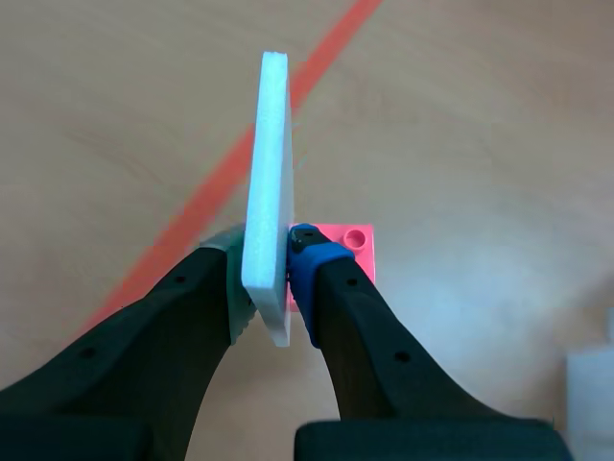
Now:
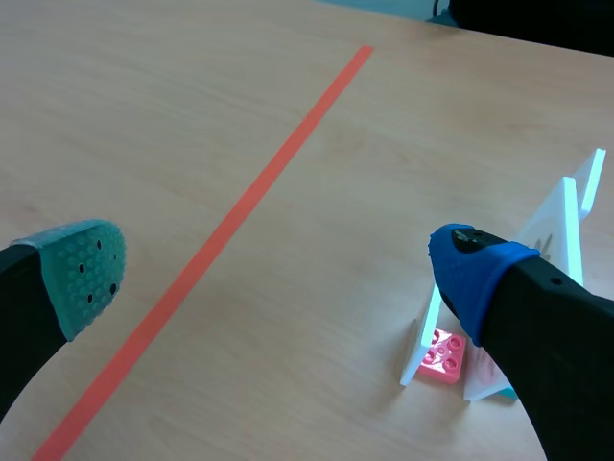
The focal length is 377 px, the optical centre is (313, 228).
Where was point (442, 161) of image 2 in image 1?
[504, 150]
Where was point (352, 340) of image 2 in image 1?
hidden
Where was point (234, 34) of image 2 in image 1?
out of view
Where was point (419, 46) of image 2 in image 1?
out of view
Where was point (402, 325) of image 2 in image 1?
hidden
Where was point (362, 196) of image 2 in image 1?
[395, 194]
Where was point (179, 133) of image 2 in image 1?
[111, 63]
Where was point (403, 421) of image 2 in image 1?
out of view
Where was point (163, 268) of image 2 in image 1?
[72, 298]
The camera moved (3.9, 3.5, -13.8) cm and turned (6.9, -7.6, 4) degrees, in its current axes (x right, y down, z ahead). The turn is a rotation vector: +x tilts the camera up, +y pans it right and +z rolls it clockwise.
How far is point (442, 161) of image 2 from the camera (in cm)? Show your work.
In image 1: (504, 150)
Lens distortion: small
With the camera's turn undone = (504, 150) rotated by (-6.9, 7.6, -4) degrees = (562, 177)
Shift in x = 562 - 442 = 120 px
Pixels from centre = 562 - 313 = 249 px
Depth = (focal length * move right - pixels from centre * move ahead) / shift = (377 * 3.9 - 249 * (-13.8)) / 120 = (1470.3 - (-3436.2)) / 120 = 4906.5 / 120 = 40.9 cm
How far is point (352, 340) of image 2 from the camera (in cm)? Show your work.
In image 1: hidden, so can't triangulate
Estimated depth: about 30.5 cm
